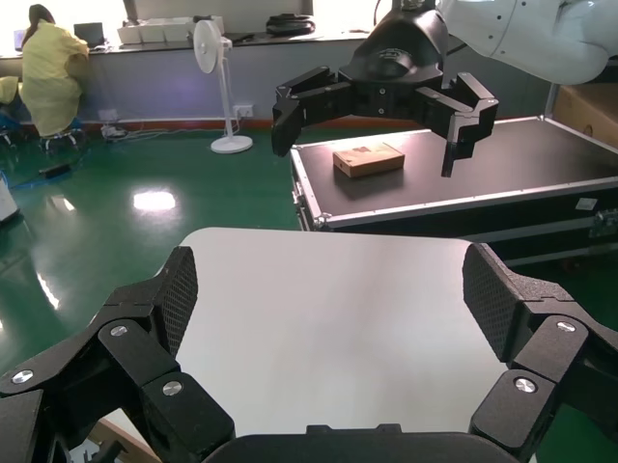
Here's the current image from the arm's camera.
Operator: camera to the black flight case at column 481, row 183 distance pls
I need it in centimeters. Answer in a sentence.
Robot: It's roughly 154 cm from the lens.
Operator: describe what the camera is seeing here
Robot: A black gripper's jaws frame an empty white tabletop, with another robot gripper above a black case holding a small cardboard box, and a person in yellow sitting at a counter across a green-floored room.
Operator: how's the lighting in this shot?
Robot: Bright light from the windows at the back is blown out and leaves glare on the glossy floor.
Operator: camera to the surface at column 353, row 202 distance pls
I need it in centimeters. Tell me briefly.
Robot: About 143 cm from the camera.
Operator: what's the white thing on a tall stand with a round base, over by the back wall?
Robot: It's a white pedestal fan.
